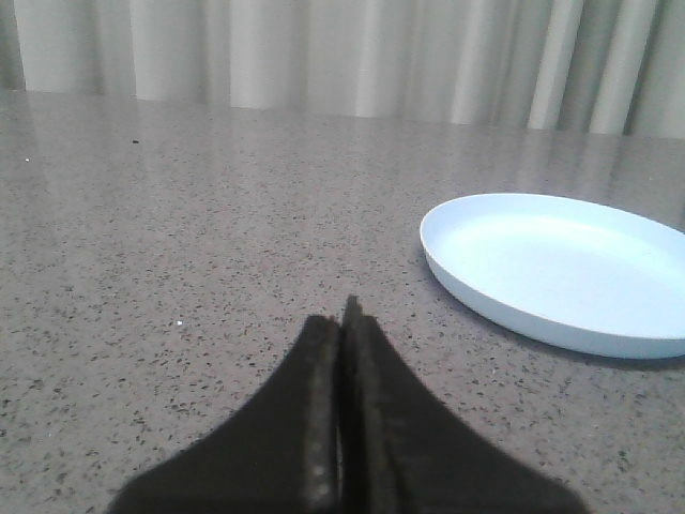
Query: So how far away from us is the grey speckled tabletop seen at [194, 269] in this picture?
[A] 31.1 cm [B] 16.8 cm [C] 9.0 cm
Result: [A] 31.1 cm
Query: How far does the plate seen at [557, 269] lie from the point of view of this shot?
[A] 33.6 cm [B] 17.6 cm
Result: [A] 33.6 cm
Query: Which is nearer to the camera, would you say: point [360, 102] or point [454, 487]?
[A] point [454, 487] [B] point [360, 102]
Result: [A] point [454, 487]
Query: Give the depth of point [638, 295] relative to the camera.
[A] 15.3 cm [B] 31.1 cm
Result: [B] 31.1 cm
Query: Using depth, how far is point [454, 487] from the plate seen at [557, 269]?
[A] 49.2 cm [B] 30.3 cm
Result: [B] 30.3 cm
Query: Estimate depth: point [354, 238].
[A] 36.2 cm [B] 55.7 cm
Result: [A] 36.2 cm
